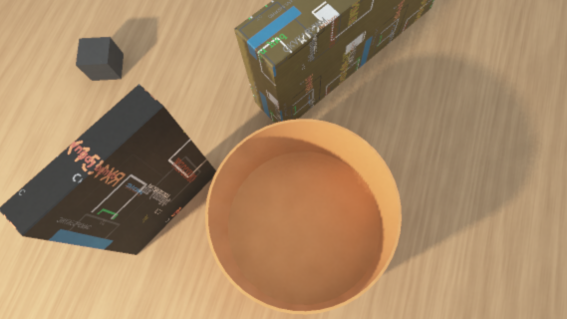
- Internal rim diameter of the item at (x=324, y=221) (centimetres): 13.7
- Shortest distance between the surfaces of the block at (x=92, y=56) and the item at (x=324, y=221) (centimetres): 16.7
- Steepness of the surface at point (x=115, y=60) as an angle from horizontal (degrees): 90
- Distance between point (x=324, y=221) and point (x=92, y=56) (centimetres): 26.9
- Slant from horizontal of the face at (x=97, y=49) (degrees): 0
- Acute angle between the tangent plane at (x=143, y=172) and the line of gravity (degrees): 0
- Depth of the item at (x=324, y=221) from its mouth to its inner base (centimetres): 7.2
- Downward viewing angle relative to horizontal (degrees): 72
